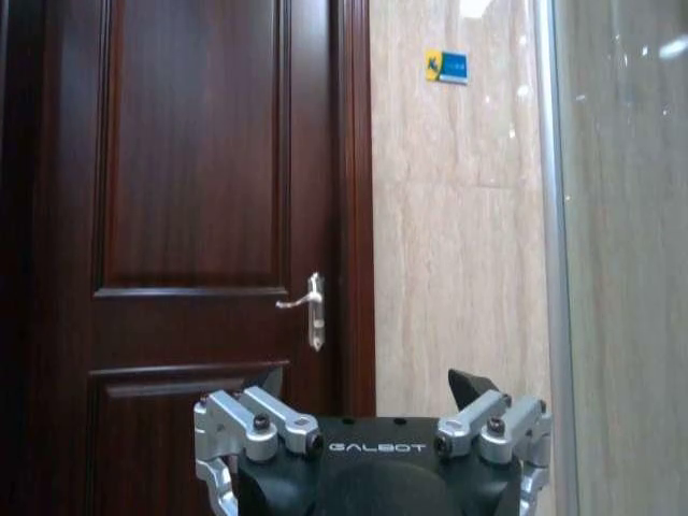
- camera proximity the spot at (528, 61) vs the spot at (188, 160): The spot at (188, 160).
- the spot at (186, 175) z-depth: 829mm.
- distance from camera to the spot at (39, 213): 743mm.
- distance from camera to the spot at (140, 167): 804mm.
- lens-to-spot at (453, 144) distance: 891mm.
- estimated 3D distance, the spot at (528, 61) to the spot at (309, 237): 700mm.
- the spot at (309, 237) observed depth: 888mm.
